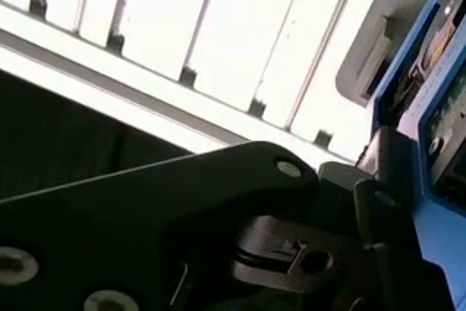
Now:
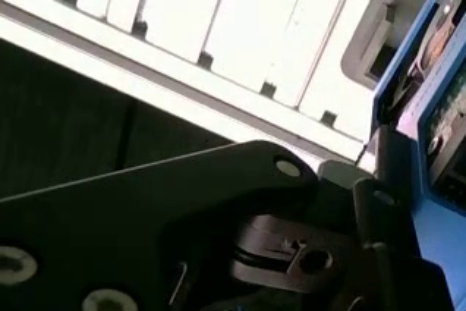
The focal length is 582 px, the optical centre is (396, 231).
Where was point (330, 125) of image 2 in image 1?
[324, 147]
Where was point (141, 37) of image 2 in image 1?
[117, 52]
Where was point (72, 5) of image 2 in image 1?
[40, 17]
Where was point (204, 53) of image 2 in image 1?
[186, 69]
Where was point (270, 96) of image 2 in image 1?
[259, 115]
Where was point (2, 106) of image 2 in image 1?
out of view
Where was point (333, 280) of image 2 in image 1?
on the gripper
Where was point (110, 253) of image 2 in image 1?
on the gripper
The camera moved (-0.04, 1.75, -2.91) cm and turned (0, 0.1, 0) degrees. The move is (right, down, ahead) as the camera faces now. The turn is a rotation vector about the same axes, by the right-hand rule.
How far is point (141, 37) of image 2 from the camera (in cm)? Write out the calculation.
In image 1: (117, 52)
Lens distortion: small
Corrected for the turn = (117, 52) rotated by (0, -0.1, 0) degrees = (116, 52)
Disparity in x = 116 - 141 = -25 px
Pixels from centre = 116 - 396 = -280 px
Depth = (focal length × move right - pixels from centre × move ahead) / disparity = (582 × (-0.04) - (-280) × (-2.91)) / (-25) = (-23.28 - 814.8) / (-25) = -838.08 / (-25) = 33.5 cm
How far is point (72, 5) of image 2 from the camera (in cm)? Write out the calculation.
In image 1: (40, 17)
Lens distortion: too large to triangulate
Depth by eye ≈ 32.7 cm
